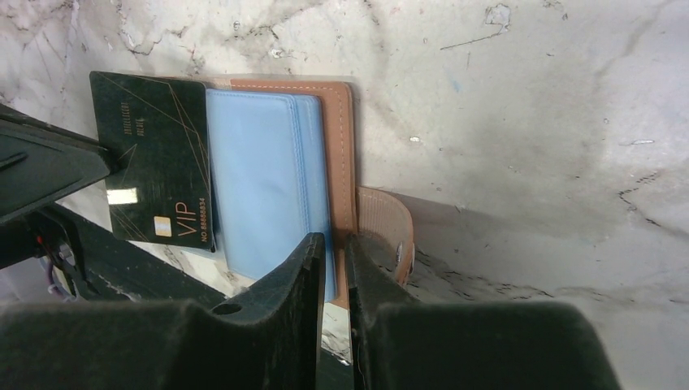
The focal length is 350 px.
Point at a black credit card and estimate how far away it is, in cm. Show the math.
Pixel: (158, 154)
Opposite edges: (147, 76), (160, 243)
Size in pixels = √((160 - 147)² + (243 - 76)²) = 168 px
True size ≈ 8.5 cm
Distance = focal length · true size / size in pixels = 350 · 8.5 / 168 = 17.7 cm
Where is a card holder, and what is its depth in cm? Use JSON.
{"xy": [340, 146], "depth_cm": 13.3}
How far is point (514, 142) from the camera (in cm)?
10.6
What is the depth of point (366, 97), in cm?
12.6
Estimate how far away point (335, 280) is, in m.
0.159
